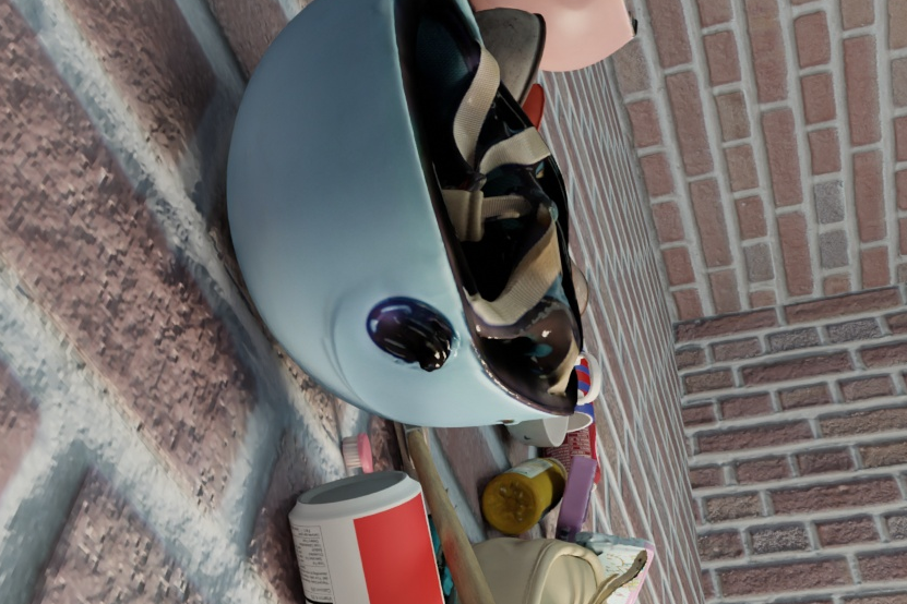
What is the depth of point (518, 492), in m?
0.917
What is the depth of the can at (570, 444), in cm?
113.8
